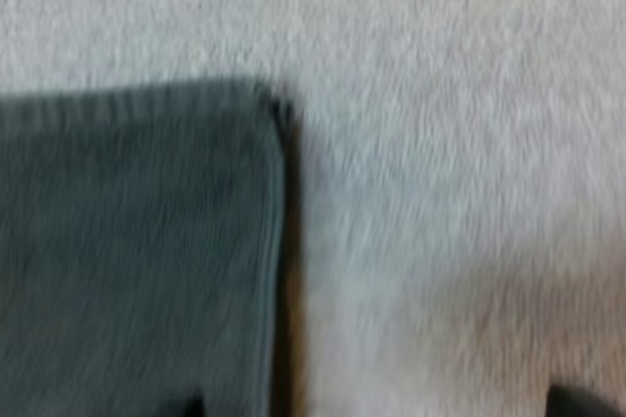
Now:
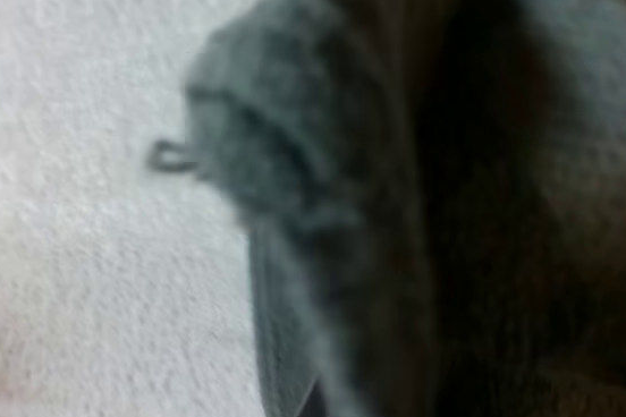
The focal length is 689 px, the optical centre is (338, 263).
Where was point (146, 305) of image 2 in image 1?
out of view
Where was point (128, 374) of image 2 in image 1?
out of view
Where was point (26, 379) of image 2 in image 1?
out of view
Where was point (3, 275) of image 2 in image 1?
out of view
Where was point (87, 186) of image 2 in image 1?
out of view
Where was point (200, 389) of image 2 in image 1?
out of view
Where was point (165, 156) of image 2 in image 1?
out of view
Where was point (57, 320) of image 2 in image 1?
out of view
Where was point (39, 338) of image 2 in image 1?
out of view
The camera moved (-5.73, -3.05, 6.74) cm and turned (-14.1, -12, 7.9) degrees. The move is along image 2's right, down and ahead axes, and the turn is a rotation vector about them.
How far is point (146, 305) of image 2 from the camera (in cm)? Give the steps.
In image 1: out of view, so can't triangulate
Estimated depth ~ 28.3 cm
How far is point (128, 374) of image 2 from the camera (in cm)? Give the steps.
In image 1: out of view, so can't triangulate
Estimated depth ~ 29.6 cm
